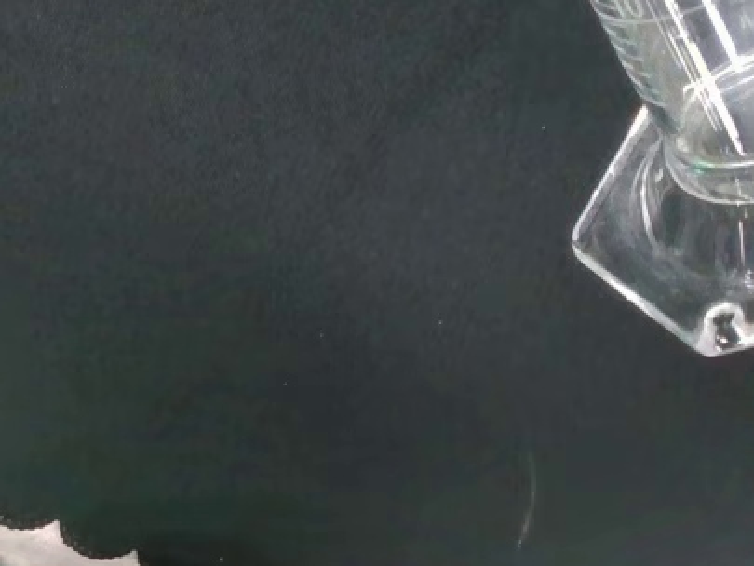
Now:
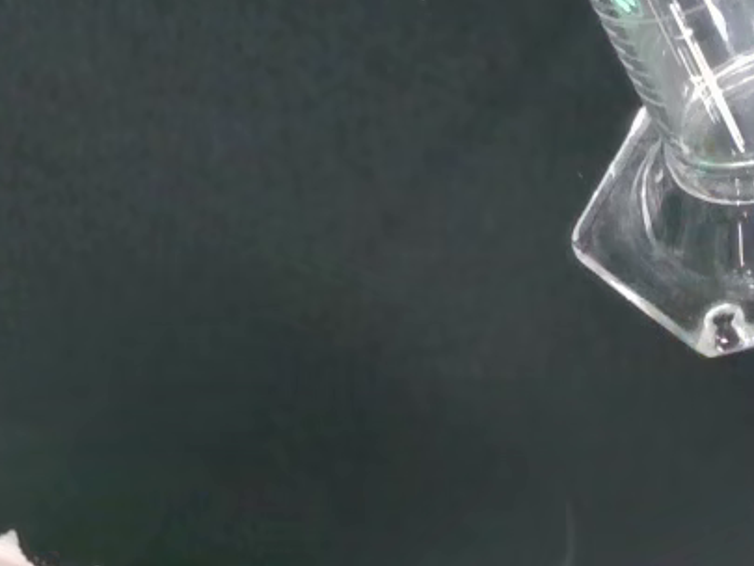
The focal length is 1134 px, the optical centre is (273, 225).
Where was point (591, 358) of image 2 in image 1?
[552, 313]
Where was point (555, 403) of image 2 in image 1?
[516, 357]
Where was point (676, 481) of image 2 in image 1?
[635, 434]
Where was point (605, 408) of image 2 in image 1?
[566, 363]
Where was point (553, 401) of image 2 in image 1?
[514, 355]
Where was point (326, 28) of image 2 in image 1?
out of view
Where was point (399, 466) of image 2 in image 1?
[359, 420]
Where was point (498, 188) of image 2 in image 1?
[460, 142]
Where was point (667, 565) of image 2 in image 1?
[625, 517]
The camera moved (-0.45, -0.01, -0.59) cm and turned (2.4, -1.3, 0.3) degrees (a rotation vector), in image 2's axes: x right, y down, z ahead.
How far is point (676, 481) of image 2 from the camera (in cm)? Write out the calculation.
Match in image 1: (635, 434)
Lens distortion: small
Without the rotation = (635, 434) rotated by (-2.4, 1.3, -0.3) degrees = (668, 483)
Disparity in x = 668 - 676 = -8 px, too small to triangulate
Depth by eye ~ 42.0 cm
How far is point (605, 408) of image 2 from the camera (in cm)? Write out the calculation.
Match in image 1: (566, 363)
Lens distortion: small
Without the rotation = (566, 363) rotated by (-2.4, 1.3, -0.3) degrees = (596, 411)
Disparity in x = 596 - 605 = -9 px, too small to triangulate
Depth by eye ~ 39.8 cm
